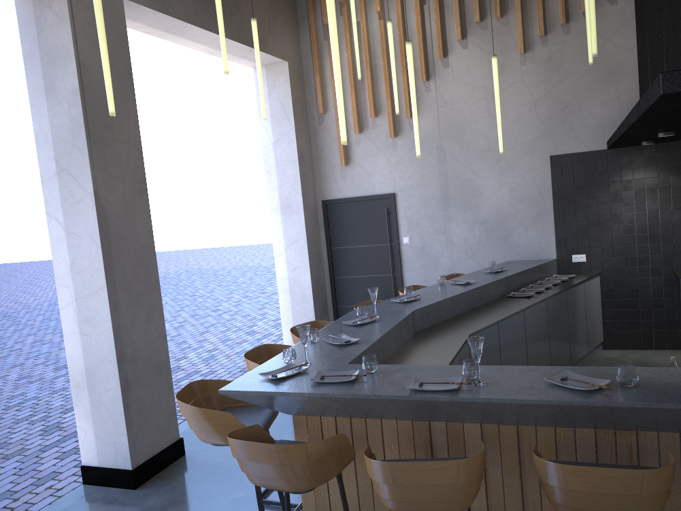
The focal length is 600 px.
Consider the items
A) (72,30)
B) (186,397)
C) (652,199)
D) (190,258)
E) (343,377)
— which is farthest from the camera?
(190,258)

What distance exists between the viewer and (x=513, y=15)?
694 centimetres

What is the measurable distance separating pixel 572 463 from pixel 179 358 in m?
7.27

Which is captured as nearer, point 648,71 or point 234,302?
point 648,71

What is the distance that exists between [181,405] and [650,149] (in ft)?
18.8

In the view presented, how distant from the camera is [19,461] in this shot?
556cm

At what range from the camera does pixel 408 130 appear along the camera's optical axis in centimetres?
756

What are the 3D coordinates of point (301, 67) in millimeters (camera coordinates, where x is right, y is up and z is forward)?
(-510, 2467, 7929)

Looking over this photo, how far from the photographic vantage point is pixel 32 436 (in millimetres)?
6201

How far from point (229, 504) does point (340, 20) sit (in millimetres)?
5939

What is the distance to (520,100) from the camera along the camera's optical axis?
703 cm

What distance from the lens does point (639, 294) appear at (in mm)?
6805

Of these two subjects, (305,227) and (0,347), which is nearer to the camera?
(305,227)

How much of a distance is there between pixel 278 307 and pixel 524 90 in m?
7.20

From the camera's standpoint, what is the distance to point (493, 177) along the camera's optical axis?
7248mm

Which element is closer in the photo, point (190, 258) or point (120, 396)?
point (120, 396)

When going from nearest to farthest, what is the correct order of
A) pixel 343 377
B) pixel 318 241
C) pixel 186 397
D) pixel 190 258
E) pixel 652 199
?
pixel 343 377 → pixel 186 397 → pixel 652 199 → pixel 318 241 → pixel 190 258

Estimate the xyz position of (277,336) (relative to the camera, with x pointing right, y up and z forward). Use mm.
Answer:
(-1025, -1312, 9773)

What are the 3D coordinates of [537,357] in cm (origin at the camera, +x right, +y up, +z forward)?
(184, -95, 561)

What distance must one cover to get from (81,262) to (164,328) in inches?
35.7

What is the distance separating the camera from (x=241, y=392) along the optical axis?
3169 millimetres

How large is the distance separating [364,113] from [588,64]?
2.67 m

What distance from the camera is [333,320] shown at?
8264mm
